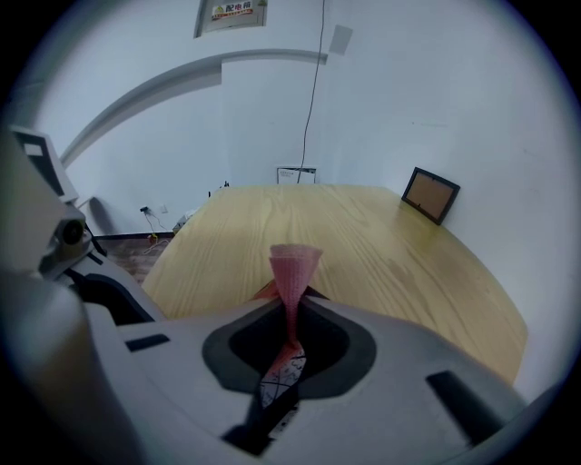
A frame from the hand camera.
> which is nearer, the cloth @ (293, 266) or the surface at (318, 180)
the cloth @ (293, 266)
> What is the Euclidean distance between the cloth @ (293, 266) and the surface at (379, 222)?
23.5 cm
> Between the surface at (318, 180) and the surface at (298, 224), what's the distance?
85.9 cm
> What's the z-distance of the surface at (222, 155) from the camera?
87.0 cm
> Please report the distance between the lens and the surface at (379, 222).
24.7 cm
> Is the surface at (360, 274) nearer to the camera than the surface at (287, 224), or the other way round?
the surface at (360, 274)
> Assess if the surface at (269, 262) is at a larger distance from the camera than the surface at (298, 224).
no
